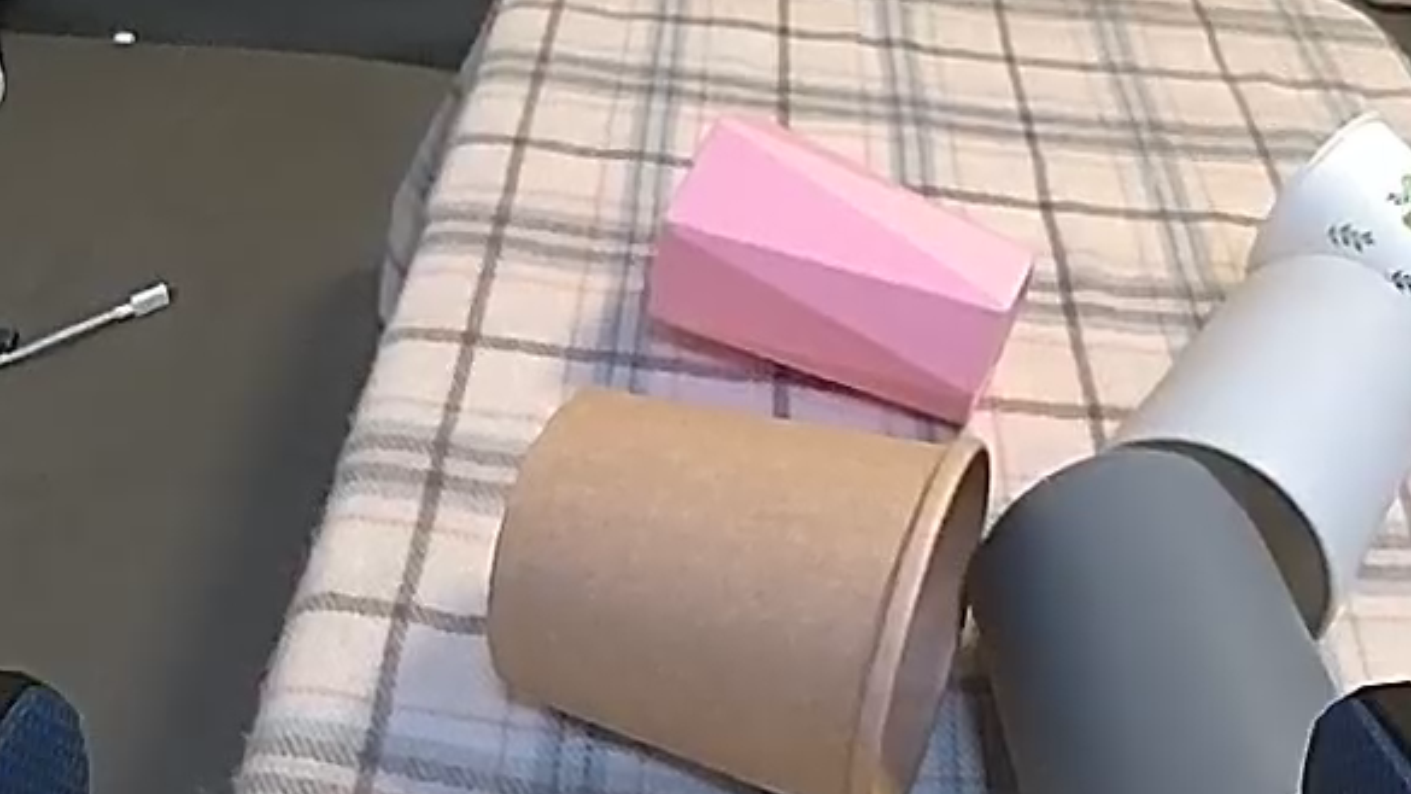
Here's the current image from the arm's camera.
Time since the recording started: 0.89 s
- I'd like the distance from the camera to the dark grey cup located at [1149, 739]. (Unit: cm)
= 26.3
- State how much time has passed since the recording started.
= 0.89 s
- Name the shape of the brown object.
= A slightly tapered cylinder
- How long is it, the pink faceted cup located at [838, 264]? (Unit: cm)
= 10.0
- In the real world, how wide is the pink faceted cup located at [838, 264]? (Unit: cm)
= 6.1
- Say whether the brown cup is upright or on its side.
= The brown cup is lying on its side.
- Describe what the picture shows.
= A pink faceted object and brown, dark grey, and white cups lie on a plaid cloth, with a white cable end on the dark surface to the left.
